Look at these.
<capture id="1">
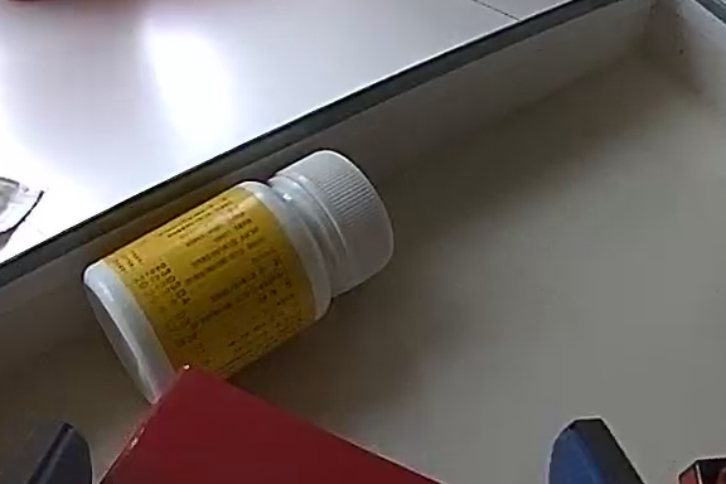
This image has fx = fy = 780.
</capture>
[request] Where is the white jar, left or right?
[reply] left
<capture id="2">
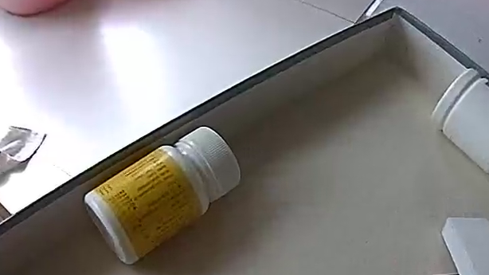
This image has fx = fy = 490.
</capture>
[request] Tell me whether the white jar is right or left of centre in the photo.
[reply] left
